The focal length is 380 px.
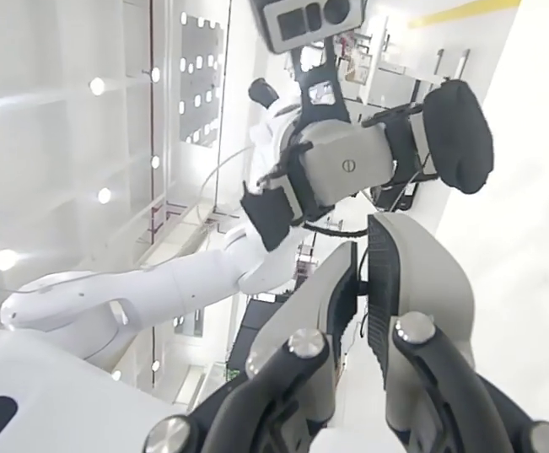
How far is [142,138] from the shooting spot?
7.163 m

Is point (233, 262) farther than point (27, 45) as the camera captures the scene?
No

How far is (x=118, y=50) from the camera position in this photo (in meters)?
6.332

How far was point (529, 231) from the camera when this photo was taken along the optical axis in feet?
1.245

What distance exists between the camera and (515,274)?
0.389 meters

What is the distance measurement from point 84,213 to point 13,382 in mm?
6200

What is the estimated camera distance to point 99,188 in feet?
20.823

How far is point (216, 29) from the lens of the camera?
713.8cm

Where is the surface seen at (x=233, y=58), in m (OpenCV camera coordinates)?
(-0.625, -2.993, 7.187)

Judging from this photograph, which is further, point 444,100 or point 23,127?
point 23,127

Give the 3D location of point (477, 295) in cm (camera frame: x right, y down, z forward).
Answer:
(28.1, 9.6, 46.7)

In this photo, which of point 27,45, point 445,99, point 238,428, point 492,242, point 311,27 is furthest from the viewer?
point 27,45

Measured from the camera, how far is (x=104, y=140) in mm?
6238

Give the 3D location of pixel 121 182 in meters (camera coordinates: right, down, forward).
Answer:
(-2.307, -0.678, 6.776)

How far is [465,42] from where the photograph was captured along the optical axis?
251.4 cm

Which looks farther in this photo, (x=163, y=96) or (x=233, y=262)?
(x=163, y=96)

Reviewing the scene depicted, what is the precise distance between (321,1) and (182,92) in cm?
774.8

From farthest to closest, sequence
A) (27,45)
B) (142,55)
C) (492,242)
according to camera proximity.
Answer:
(142,55)
(27,45)
(492,242)

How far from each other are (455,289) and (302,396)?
47 mm

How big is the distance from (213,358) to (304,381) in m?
7.206

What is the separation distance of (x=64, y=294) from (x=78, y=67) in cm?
597.1

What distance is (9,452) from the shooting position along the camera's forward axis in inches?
13.96

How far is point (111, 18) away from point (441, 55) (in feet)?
16.541
